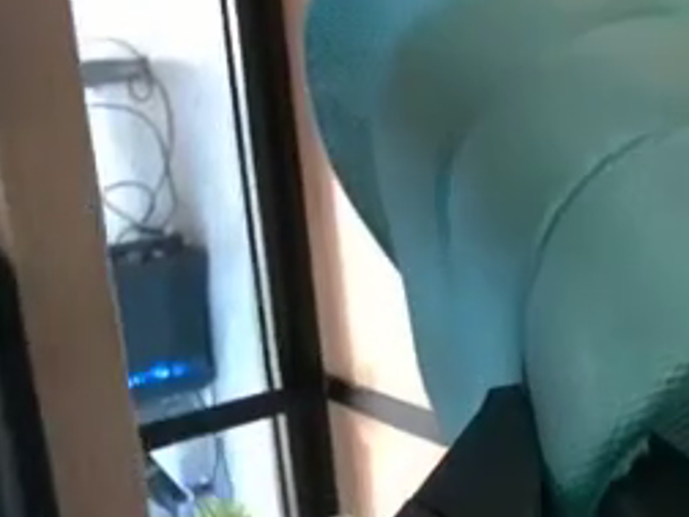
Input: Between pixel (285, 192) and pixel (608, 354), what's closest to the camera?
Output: pixel (608, 354)
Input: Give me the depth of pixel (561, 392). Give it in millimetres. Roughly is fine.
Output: 87 mm
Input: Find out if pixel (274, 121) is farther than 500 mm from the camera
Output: no
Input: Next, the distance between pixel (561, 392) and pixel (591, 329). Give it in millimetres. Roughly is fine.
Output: 7 mm
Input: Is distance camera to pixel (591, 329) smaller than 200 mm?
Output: yes
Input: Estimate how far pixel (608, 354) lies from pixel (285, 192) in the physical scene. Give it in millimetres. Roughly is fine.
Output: 307 mm
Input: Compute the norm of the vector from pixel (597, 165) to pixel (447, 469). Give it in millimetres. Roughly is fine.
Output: 41 mm
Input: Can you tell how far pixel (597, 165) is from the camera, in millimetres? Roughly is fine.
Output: 99 mm
